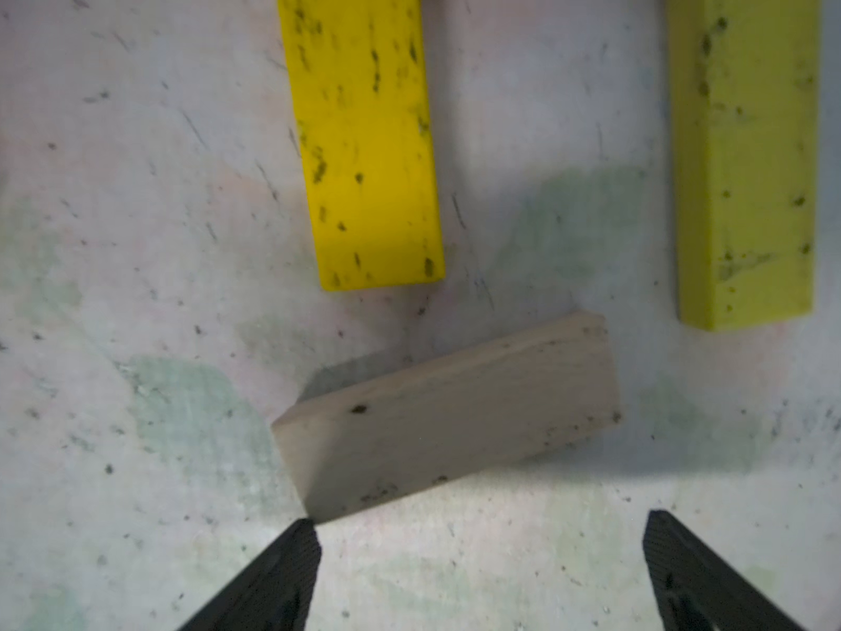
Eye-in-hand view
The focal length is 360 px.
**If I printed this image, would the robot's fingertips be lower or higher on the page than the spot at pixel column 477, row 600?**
higher

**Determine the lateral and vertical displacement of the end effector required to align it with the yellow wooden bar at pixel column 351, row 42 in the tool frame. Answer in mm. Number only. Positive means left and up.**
+27, +105

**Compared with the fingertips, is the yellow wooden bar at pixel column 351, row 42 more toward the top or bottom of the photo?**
top

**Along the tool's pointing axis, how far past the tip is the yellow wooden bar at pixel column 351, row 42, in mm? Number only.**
31

